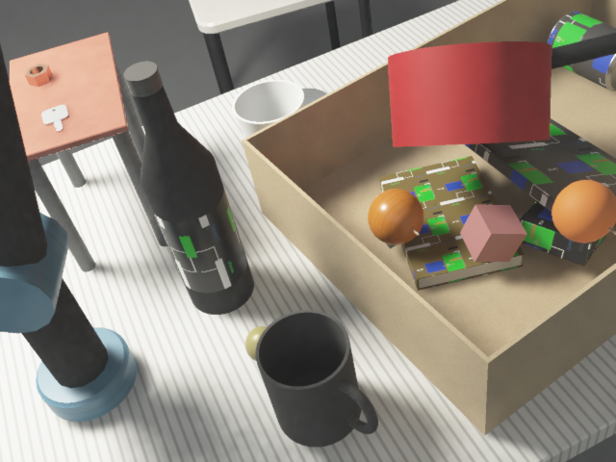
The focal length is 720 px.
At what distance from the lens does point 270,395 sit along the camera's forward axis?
2.113 feet

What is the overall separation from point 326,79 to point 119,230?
39.8 centimetres

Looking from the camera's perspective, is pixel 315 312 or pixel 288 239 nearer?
pixel 315 312

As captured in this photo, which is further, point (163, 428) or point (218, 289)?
point (218, 289)

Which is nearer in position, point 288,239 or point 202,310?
point 202,310

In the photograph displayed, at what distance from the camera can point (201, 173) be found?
0.684 metres

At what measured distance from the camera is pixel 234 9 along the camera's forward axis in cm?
171.6

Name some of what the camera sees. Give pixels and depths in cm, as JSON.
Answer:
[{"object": "key", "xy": [56, 116], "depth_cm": 78.3}, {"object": "pot", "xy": [479, 90], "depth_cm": 68.5}]

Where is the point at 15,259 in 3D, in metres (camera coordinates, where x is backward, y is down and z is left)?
(-0.596, 0.024, 0.243)

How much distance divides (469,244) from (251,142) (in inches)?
10.85

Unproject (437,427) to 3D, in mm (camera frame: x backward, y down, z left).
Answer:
(-675, 186, -122)

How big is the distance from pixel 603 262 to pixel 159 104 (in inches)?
19.50

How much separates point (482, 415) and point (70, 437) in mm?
411

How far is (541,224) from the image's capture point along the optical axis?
0.762 metres

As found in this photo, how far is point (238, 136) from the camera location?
3.408ft

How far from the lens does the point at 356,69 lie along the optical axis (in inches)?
43.70

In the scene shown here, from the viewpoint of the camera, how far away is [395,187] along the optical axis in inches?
34.63

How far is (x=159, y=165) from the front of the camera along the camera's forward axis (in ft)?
2.197
